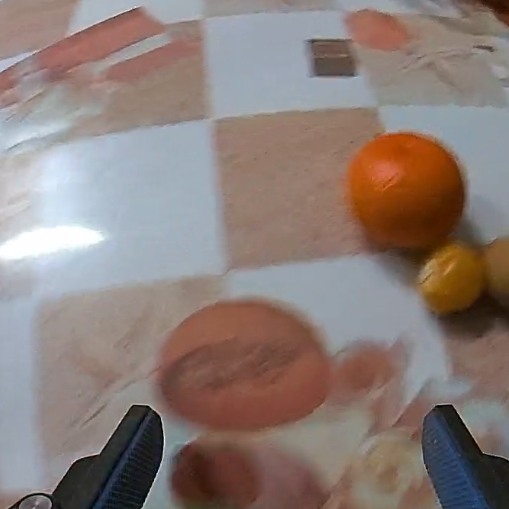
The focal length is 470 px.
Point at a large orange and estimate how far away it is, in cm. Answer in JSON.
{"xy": [404, 182], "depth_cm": 13.1}
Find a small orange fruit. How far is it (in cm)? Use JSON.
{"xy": [451, 279], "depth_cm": 13.7}
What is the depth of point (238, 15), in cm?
19.3
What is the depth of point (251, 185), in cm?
16.1
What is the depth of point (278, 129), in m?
0.170
